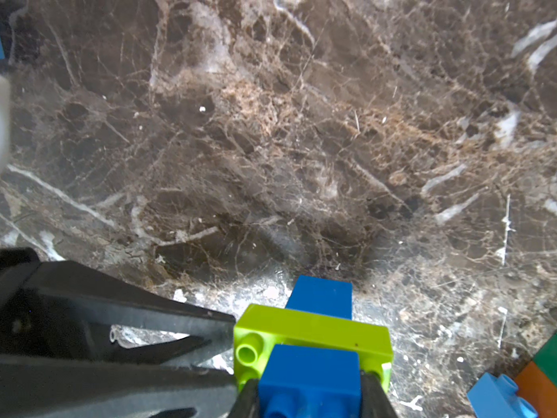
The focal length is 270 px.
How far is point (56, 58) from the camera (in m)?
0.150
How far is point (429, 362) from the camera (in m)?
0.164
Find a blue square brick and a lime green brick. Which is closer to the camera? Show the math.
Blue square brick: pixel (321, 296), depth ≈ 14.0 cm
Lime green brick: pixel (268, 326), depth ≈ 11.0 cm
Compare the depths: 11.0 < 14.0
Closer: lime green brick
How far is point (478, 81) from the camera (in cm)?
12.6
